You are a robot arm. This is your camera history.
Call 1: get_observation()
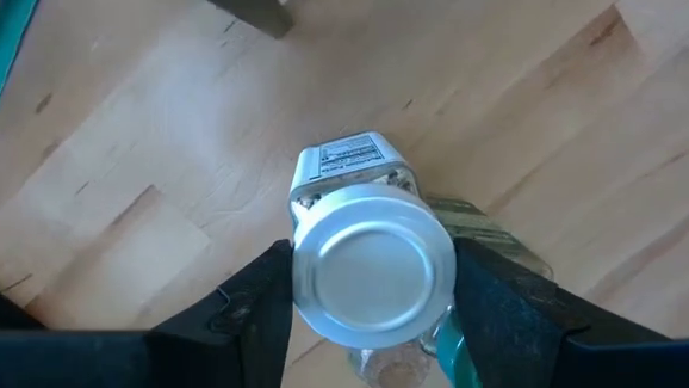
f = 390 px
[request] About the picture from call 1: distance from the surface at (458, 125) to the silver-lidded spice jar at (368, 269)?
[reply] About 12.7 centimetres.
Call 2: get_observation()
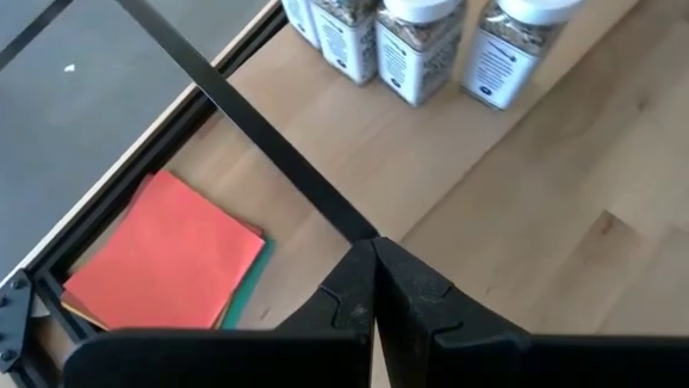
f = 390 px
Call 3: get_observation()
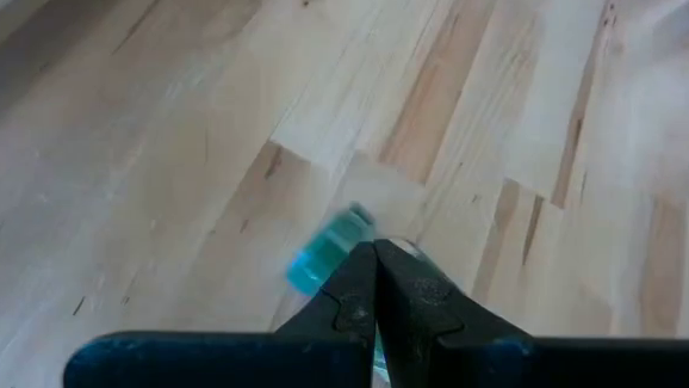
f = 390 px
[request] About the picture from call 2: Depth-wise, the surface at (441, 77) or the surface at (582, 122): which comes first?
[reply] Pretty sure it's the surface at (441, 77).
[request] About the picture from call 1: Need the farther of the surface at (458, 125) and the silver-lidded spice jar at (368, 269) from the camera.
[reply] The surface at (458, 125) is further.
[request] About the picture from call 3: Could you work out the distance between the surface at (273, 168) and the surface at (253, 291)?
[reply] It's about 6.0 centimetres.
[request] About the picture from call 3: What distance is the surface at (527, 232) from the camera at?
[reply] About 22.6 centimetres.
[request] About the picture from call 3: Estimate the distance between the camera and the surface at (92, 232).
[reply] That's 16.2 centimetres.
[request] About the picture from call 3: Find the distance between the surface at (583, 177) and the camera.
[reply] Depth: 25.1 centimetres.
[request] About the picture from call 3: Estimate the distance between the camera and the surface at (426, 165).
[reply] The depth is 22.0 centimetres.
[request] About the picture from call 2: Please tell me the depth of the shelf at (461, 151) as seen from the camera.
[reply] Estimated at 28.0 centimetres.
